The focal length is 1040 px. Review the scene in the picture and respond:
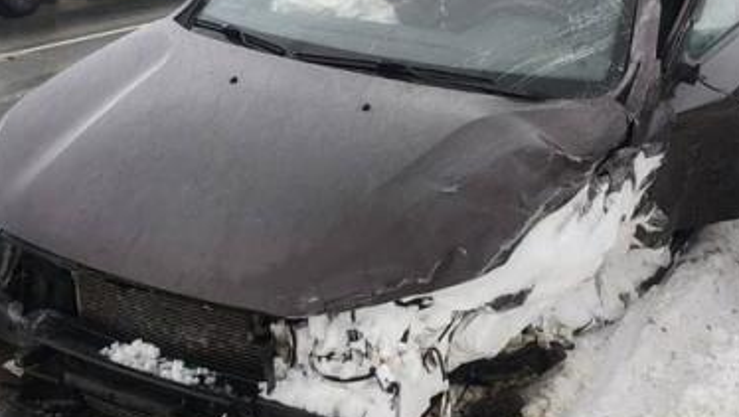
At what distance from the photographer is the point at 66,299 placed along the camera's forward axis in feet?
9.57

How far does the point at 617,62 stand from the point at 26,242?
198 cm

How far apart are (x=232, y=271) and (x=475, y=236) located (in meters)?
0.65

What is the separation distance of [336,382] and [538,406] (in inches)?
37.8

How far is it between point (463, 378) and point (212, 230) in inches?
34.4

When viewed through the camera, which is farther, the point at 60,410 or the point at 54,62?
the point at 54,62

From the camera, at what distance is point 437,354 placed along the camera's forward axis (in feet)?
9.11

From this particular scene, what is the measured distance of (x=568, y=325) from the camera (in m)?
3.29

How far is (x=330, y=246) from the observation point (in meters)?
2.66

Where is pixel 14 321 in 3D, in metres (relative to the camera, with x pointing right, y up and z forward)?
(-0.97, -0.31, 2.84)

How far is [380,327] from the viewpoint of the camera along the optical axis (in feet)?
8.77

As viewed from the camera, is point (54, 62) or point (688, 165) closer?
point (688, 165)

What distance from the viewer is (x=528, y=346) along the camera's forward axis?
314cm

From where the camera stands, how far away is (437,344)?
109 inches

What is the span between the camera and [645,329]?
12.2 feet

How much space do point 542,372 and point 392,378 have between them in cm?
80

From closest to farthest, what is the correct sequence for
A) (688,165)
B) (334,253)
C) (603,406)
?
(334,253) < (603,406) < (688,165)

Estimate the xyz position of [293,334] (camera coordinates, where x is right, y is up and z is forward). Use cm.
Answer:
(-19, -32, 266)

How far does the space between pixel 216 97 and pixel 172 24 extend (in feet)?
2.95

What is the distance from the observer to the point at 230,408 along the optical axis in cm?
265

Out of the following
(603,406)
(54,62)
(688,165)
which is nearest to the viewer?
(603,406)

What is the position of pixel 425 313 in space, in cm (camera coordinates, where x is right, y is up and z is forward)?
(15, -27, 273)
